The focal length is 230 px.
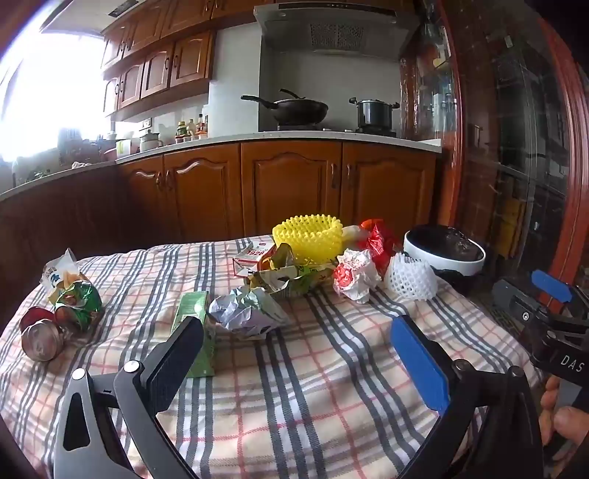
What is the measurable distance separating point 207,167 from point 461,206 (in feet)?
3.828

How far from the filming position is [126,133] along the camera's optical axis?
4.697 ft

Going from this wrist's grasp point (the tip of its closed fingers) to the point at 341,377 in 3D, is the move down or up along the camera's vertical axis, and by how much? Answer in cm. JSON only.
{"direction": "down", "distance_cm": 7.3}

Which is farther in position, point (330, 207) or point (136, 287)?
point (330, 207)

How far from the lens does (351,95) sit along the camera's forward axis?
1231 millimetres

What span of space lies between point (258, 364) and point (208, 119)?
1415 millimetres

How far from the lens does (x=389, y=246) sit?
353 mm

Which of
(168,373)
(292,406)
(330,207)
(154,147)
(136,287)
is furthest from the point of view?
(154,147)

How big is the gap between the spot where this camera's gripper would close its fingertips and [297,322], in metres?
0.140

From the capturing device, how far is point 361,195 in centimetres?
96.8

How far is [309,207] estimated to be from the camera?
39.97 inches

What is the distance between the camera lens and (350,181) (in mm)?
947

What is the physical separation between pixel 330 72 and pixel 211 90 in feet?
2.588

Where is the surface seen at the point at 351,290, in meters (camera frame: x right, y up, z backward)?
(0.070, -0.050, -0.284)

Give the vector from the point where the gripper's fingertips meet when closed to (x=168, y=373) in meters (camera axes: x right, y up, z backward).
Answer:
(-0.048, -0.011, 0.064)

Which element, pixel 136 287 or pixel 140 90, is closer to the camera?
pixel 136 287

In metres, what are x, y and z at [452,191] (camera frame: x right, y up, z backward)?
(0.708, 0.271, -0.838)

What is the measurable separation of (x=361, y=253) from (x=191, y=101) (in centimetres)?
177.4

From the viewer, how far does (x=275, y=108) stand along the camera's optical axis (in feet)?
3.309

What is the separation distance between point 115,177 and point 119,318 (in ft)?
4.309

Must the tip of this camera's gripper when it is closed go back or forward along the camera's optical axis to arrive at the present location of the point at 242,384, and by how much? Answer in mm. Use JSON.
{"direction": "forward", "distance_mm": 47}

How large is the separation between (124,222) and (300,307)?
1422mm

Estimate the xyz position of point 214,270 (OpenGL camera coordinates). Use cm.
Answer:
(-14.3, -3.4, -37.9)

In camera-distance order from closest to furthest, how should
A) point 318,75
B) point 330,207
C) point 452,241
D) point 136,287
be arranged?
point 136,287 → point 452,241 → point 330,207 → point 318,75

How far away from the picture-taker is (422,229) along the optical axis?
0.506 m

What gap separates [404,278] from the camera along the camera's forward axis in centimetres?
27.9

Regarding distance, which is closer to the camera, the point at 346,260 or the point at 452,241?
the point at 346,260
